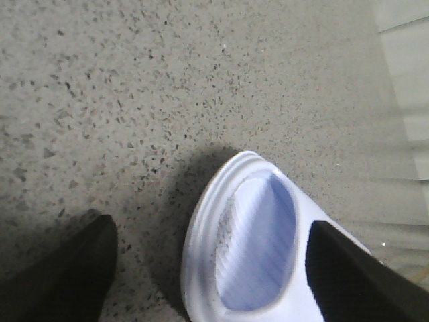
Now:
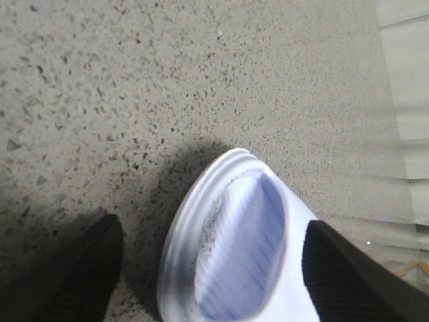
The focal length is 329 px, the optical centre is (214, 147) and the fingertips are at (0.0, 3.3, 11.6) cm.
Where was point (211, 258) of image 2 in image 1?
[228, 254]
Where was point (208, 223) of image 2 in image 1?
[224, 219]
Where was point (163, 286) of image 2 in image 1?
[187, 278]
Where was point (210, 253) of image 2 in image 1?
[227, 250]
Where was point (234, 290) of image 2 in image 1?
[251, 284]
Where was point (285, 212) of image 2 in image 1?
[296, 212]
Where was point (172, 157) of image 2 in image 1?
[186, 161]
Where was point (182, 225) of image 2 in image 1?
[200, 222]
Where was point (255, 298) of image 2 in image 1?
[271, 292]
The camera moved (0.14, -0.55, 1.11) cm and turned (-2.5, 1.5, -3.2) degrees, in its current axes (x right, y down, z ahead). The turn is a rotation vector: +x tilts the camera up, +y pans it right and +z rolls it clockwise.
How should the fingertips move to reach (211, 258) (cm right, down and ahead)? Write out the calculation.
Match in image 1: (228, 254)
Lens distortion: small
With the camera's turn undone = (228, 254) rotated by (2.5, -1.5, 3.2) degrees = (214, 239)
Parallax in y = 239 - 258 = -19 px
Pixels from centre = 239 - 147 = 92 px
Depth = (focal length * move down - pixels from centre * move ahead) / parallax = (329 * (-0.55) - 92 * 1.11) / (-19) = (-180.95 - 102.12) / (-19) = -283.07 / (-19) = 14.9 cm
Right of the camera = (x - centre x) * depth / focal length = (211 - 214) * 14.9 / 329 = -0.1 cm
Down from the camera = (y - centre y) * depth / focal length = (258 - 147) * 14.9 / 329 = 5.0 cm
From the fingertips = (right, down, depth) - fingertips = (-0.1, 5.0, 14.9) - (0.0, 3.3, 11.6) = (-0.1, 1.7, 3.3) cm
Is that point where the fingertips would close? no
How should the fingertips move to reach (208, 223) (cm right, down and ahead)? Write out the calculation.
Match in image 1: (224, 219)
Lens distortion: small
With the camera's turn undone = (224, 219) rotated by (2.5, -1.5, 3.2) degrees = (212, 204)
Parallax in y = 204 - 223 = -19 px
Pixels from centre = 204 - 147 = 57 px
Depth = (focal length * move down - pixels from centre * move ahead) / parallax = (329 * (-0.55) - 57 * 1.11) / (-19) = (-180.95 - 63.27) / (-19) = -244.22 / (-19) = 12.9 cm
Right of the camera = (x - centre x) * depth / focal length = (208 - 214) * 12.9 / 329 = -0.2 cm
Down from the camera = (y - centre y) * depth / focal length = (223 - 147) * 12.9 / 329 = 3.0 cm
From the fingertips = (right, down, depth) - fingertips = (-0.2, 3.0, 12.9) - (0.0, 3.3, 11.6) = (-0.2, -0.3, 1.3) cm
Is that point where the fingertips would close? maybe
